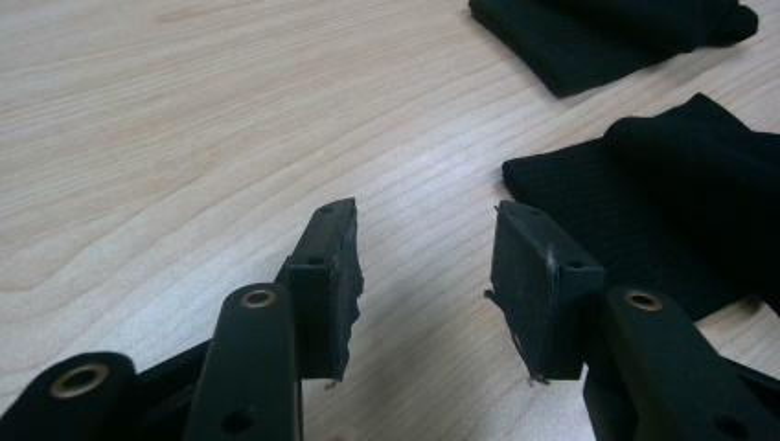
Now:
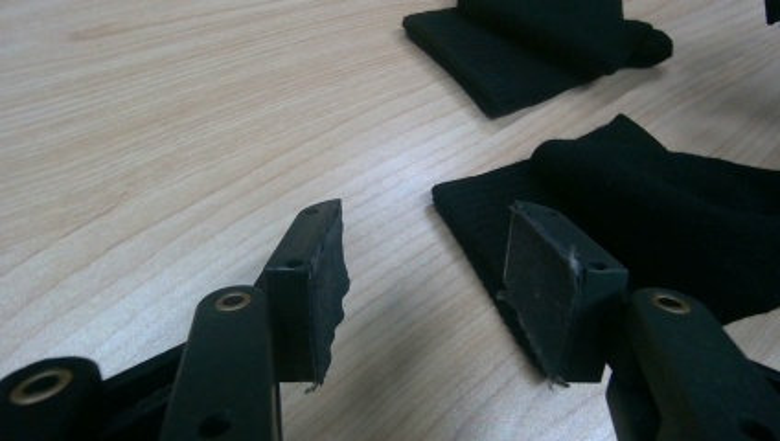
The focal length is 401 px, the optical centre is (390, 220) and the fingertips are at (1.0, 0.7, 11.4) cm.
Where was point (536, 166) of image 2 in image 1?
[608, 144]
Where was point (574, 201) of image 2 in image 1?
[651, 180]
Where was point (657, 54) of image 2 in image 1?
[741, 31]
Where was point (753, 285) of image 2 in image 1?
out of view
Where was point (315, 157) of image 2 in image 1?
[385, 132]
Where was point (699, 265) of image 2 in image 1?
out of view
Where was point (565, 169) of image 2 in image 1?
[640, 148]
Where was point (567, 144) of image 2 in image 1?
[643, 122]
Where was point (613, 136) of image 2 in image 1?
[691, 115]
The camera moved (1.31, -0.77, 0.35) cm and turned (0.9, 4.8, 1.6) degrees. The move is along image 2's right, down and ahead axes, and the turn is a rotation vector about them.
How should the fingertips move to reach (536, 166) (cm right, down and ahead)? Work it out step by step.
Same point in image 1: (608, 144)
Lens distortion: small
Corrected for the turn = (608, 144) rotated by (-0.9, -4.8, -1.6) degrees = (564, 148)
Disparity in x = 564 − 536 = 28 px
Pixels from centre = 564 − 390 = 174 px
Depth = (focal length × move right − pixels from centre × move ahead) / disparity = (401 × 1.31 − 174 × 0.35) / 28 = (525.31 − 60.9) / 28 = 464.41 / 28 = 16.6 cm
Right of the camera = (x − centre x) × depth / focal length = (536 − 390) × 16.6 / 401 = 6.0 cm
Down from the camera = (y − centre y) × depth / focal length = (166 − 220) × 16.6 / 401 = -2.2 cm
From the fingertips = (right, down, depth) − fingertips = (6.0, -2.2, 16.6) − (1.0, 0.7, 11.4) = (5.0, -2.9, 5.2) cm
Between the fingers? no
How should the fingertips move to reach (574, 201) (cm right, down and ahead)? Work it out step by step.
Same point in image 1: (651, 180)
Lens distortion: small
Corrected for the turn = (651, 180) rotated by (-0.9, -4.8, -1.6) degrees = (604, 182)
Disparity in x = 604 − 574 = 30 px
Pixels from centre = 604 − 390 = 214 px
Depth = (focal length × move right − pixels from centre × move ahead) / disparity = (401 × 1.31 − 214 × 0.35) / 30 = (525.31 − 74.9) / 30 = 450.41 / 30 = 15.0 cm
Right of the camera = (x − centre x) × depth / focal length = (574 − 390) × 15.0 / 401 = 6.9 cm
Down from the camera = (y − centre y) × depth / focal length = (201 − 220) × 15.0 / 401 = -0.7 cm
From the fingertips = (right, down, depth) − fingertips = (6.9, -0.7, 15.0) − (1.0, 0.7, 11.4) = (5.9, -1.4, 3.6) cm
Between the fingers? no
